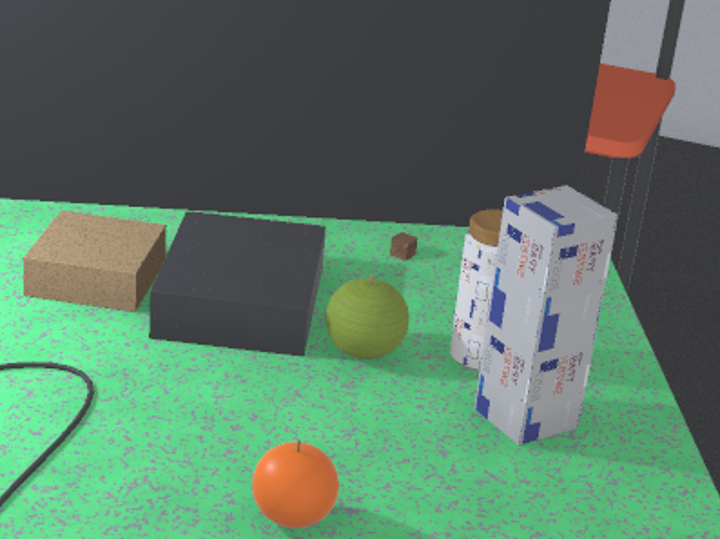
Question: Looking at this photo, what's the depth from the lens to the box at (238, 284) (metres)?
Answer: The range from the camera to the box at (238, 284) is 1.36 m.

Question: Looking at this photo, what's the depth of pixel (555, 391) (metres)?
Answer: The range from the camera to pixel (555, 391) is 1.24 m.

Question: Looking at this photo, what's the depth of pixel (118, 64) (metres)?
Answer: The range from the camera to pixel (118, 64) is 1.74 m.

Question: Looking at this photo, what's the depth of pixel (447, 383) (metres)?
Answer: The range from the camera to pixel (447, 383) is 1.33 m.

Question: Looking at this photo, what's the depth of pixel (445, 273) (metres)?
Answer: The range from the camera to pixel (445, 273) is 1.54 m.

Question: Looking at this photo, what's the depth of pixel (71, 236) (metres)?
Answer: The range from the camera to pixel (71, 236) is 1.44 m.

